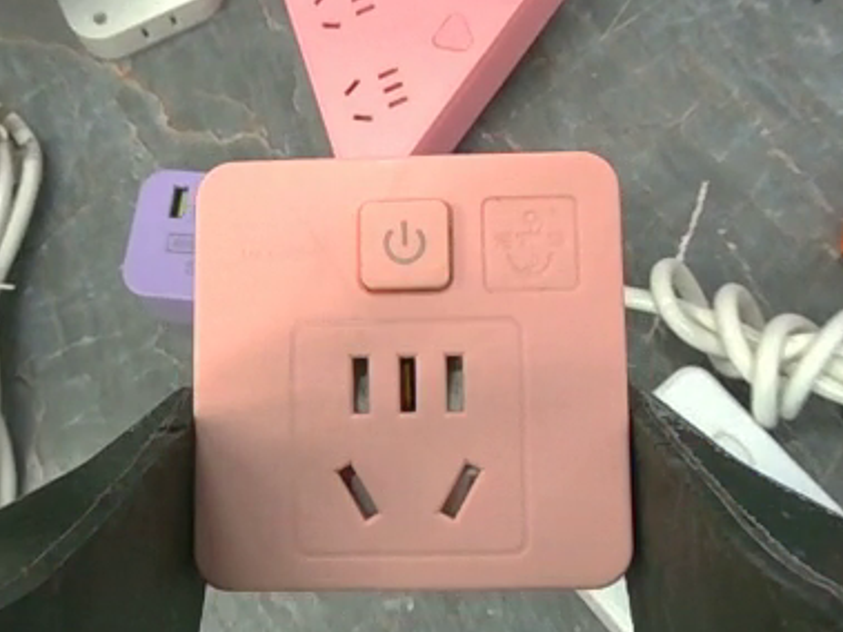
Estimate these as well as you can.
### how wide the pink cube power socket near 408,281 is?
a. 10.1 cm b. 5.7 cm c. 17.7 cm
b. 5.7 cm

